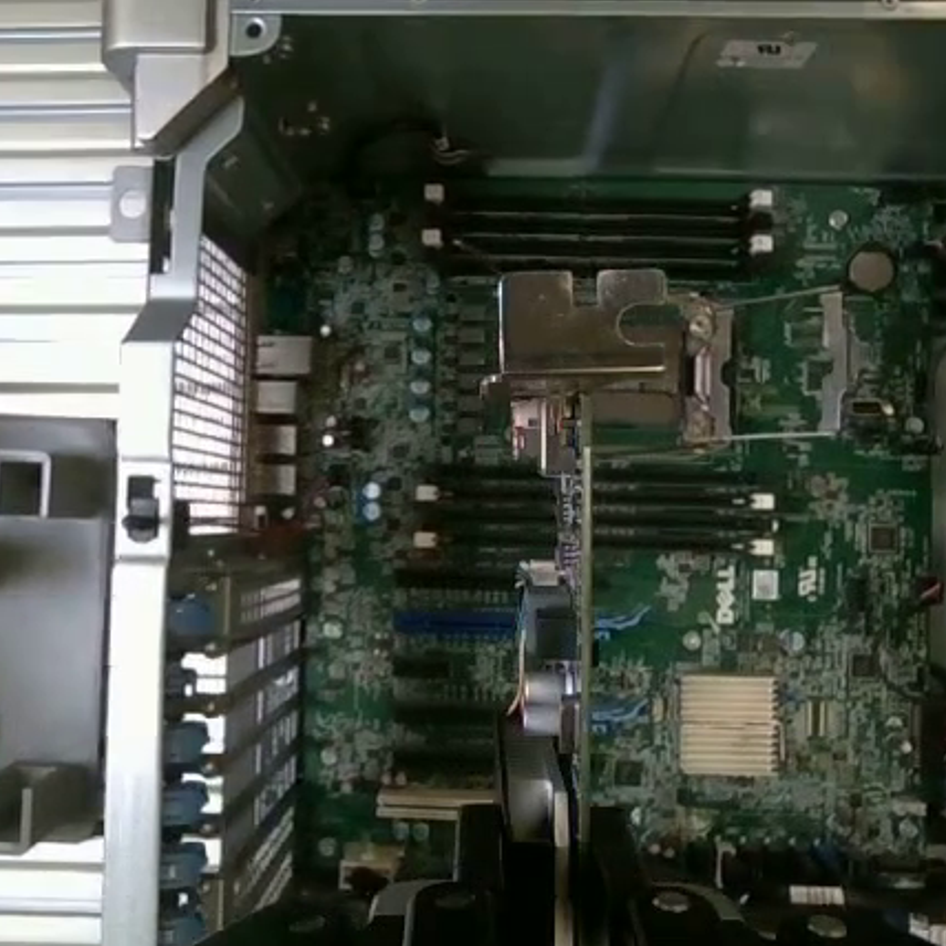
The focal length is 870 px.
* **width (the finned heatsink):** 45 millimetres.
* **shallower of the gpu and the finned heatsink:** The gpu.
